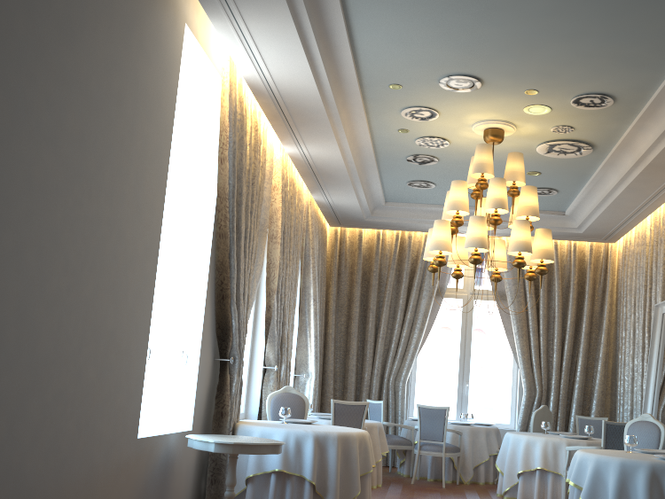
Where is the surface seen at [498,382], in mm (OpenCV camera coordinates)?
(4243, 3395, 19799)

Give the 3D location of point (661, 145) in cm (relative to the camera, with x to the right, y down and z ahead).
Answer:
(356, -112, 840)

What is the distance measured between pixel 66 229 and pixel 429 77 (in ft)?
14.1

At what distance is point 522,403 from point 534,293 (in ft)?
6.18

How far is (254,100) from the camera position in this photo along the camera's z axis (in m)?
8.52

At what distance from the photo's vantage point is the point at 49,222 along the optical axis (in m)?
4.40

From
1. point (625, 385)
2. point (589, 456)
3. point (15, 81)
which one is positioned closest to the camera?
point (15, 81)

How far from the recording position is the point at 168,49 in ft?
20.0

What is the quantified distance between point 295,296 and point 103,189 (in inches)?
234

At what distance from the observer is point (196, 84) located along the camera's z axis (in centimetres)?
778

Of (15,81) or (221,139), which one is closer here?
(15,81)

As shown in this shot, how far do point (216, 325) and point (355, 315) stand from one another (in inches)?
236

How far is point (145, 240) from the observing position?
5838mm

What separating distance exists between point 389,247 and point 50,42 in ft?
33.0

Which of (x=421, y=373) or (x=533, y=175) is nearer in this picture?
(x=533, y=175)

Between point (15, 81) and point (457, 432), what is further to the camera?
point (457, 432)

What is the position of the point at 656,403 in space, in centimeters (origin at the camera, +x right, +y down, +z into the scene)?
(402, 191, 952)

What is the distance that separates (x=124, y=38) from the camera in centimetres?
528

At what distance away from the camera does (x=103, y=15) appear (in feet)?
16.2

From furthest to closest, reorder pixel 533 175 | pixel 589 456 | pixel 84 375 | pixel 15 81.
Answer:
pixel 533 175, pixel 589 456, pixel 84 375, pixel 15 81

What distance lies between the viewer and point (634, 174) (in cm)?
949

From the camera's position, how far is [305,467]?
24.1ft

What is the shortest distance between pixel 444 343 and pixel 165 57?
49.8 feet
